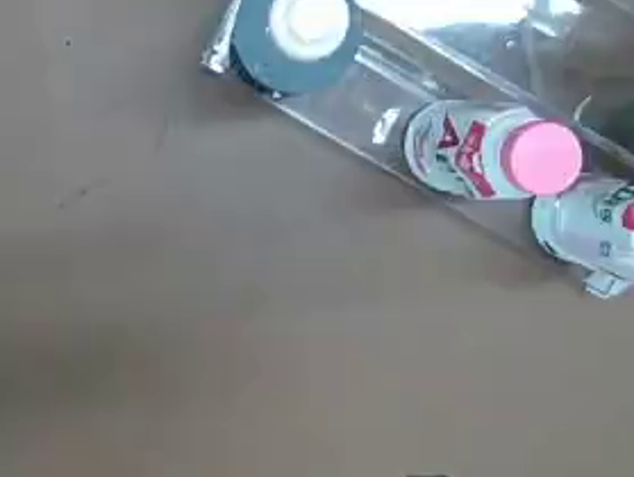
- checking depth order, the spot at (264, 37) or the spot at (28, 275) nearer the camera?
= spot at (264, 37)
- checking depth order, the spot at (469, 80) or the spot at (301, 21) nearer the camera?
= spot at (301, 21)
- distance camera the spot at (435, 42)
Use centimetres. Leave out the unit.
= 59.0
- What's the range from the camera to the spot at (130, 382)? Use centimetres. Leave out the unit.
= 66.9
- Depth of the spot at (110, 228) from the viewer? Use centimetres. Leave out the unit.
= 65.0
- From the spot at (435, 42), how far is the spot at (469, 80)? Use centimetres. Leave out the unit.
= 4.1
